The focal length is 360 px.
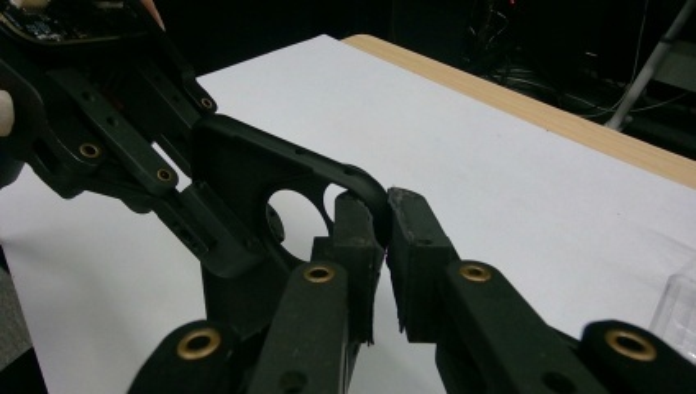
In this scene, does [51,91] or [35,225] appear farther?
[35,225]

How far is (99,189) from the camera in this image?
118mm

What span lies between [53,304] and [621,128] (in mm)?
1912

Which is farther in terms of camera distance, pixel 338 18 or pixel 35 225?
pixel 338 18

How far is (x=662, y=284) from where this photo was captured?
27.1 cm

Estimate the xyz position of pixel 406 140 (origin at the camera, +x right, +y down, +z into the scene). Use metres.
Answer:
(0.068, -0.065, 0.403)

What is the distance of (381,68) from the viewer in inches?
20.89

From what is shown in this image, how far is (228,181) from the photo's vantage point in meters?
0.127

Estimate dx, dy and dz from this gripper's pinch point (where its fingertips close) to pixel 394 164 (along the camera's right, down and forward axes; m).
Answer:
(0.042, -0.042, 0.261)

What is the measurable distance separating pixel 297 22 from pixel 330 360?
164.9 centimetres

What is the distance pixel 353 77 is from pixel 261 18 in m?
1.059

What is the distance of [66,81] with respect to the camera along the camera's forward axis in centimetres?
11.4

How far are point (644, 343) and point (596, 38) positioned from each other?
203.1cm

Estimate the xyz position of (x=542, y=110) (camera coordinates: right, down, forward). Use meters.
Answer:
(0.269, -0.119, 0.487)

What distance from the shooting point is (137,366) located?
0.754ft

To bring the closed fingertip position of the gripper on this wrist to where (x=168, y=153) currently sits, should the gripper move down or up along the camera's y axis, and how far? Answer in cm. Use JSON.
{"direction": "up", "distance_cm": 2.8}

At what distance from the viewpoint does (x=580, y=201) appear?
0.335 meters

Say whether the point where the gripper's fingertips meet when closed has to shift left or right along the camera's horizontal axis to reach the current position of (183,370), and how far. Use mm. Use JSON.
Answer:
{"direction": "left", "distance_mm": 32}

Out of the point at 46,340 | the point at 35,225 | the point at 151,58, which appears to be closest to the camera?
the point at 151,58

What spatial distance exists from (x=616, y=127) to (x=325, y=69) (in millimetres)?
1510

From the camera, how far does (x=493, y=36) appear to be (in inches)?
72.65

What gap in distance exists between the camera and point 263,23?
1382 millimetres

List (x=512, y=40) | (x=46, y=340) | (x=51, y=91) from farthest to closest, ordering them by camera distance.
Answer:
(x=512, y=40) > (x=46, y=340) > (x=51, y=91)

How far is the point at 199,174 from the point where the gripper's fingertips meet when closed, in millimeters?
70

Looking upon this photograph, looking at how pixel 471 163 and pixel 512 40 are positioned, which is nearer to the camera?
pixel 471 163

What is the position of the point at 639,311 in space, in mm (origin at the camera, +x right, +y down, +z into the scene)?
(212, 82, 256)

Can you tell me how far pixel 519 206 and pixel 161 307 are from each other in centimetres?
31.4
